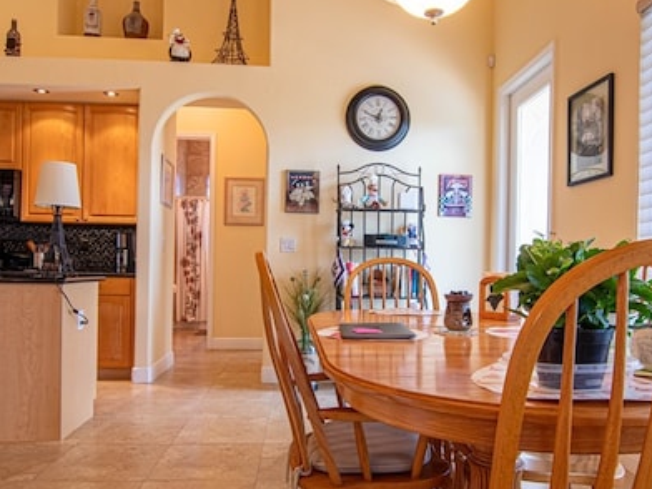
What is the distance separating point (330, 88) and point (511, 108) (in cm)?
143

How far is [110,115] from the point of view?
14.4 ft

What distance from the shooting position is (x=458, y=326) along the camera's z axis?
1.61 m

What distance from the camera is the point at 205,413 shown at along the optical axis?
3.24m

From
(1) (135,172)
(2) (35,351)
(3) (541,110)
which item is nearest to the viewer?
(2) (35,351)

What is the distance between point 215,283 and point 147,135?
6.76 ft

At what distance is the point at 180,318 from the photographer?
7.20m

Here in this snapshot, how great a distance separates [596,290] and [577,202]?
236 cm

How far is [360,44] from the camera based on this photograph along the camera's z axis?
13.7 feet

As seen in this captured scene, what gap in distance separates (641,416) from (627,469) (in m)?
2.09

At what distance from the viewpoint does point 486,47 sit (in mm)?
4251

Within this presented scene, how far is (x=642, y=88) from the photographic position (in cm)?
239

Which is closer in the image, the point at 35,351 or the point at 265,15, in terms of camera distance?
the point at 35,351

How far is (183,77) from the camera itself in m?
4.06

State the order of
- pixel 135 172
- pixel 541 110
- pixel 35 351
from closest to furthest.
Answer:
pixel 35 351 → pixel 541 110 → pixel 135 172

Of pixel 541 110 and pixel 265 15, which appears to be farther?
pixel 265 15

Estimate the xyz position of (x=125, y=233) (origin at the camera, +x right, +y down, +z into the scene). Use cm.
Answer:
(-175, -9, 460)

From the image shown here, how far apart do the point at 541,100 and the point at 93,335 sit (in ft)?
11.0

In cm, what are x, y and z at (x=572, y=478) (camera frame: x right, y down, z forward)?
(80, 75, 162)

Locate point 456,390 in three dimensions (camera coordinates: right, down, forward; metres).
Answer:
(0.23, 0.25, 0.88)

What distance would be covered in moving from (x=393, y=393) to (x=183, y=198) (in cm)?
627

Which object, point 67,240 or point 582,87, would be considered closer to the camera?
point 582,87

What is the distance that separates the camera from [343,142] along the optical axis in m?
4.12
